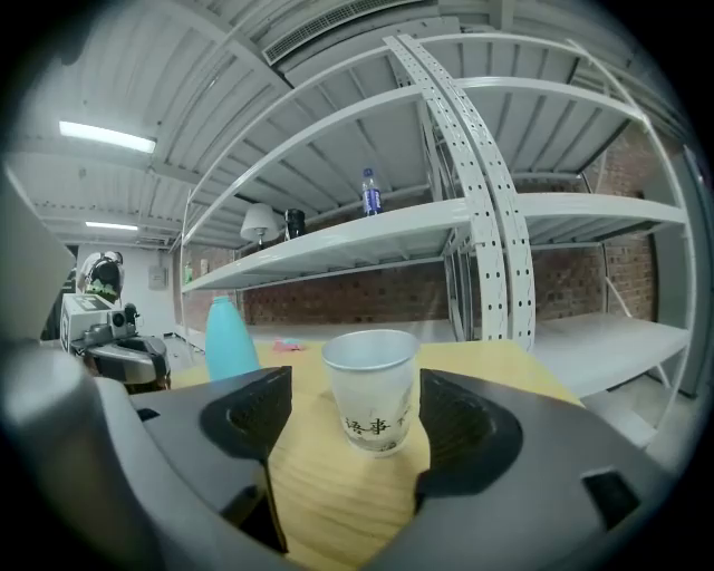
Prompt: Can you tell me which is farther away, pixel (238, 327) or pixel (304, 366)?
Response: pixel (304, 366)

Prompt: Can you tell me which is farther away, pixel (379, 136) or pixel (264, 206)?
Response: pixel (264, 206)

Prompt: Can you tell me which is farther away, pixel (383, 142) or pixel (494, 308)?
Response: pixel (383, 142)

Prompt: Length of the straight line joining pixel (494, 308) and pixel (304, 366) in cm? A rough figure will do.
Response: 37cm

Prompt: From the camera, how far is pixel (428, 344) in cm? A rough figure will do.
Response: 33cm

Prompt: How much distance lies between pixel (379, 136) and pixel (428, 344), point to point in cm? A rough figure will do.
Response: 71cm

